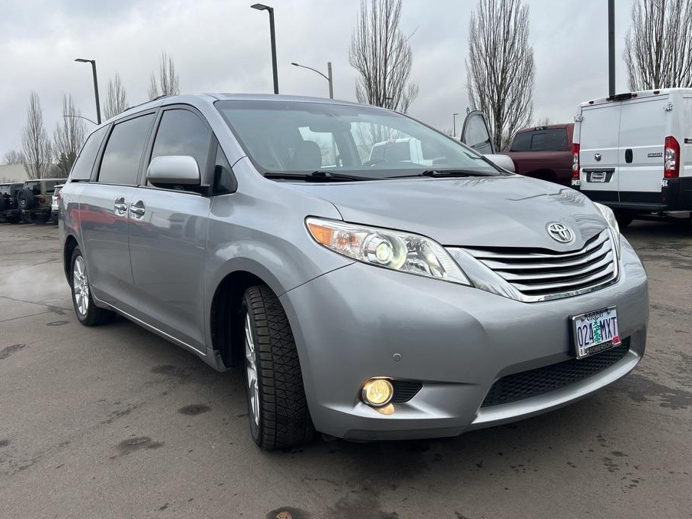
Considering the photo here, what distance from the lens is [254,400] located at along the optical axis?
279 centimetres

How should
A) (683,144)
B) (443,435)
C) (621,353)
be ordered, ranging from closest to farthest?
1. (443,435)
2. (621,353)
3. (683,144)

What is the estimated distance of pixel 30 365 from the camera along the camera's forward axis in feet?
13.9

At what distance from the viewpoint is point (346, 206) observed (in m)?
2.44

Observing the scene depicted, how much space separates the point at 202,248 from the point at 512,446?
5.55 feet

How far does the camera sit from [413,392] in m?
2.26

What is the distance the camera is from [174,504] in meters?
2.38

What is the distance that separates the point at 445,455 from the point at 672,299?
370 cm

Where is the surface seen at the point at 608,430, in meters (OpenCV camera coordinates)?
(1.20, 0.78, 2.86)

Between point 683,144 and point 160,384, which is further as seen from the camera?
point 683,144

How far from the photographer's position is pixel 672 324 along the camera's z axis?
4.62 meters

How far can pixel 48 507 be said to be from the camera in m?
2.40

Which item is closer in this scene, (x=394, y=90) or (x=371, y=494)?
(x=371, y=494)

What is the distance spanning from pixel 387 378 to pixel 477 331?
1.19 feet

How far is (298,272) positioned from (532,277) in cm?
90

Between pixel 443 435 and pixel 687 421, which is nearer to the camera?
pixel 443 435

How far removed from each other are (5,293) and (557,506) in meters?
6.66

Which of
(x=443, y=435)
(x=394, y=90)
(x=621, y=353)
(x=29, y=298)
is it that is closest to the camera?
(x=443, y=435)

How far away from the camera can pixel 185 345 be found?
335 cm

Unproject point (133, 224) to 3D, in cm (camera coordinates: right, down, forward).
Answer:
(-129, -21, 375)

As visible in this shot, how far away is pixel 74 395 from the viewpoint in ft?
11.8

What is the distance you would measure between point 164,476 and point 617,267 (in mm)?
2155

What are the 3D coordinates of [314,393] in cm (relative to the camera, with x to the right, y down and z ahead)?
(-12, 51, 237)
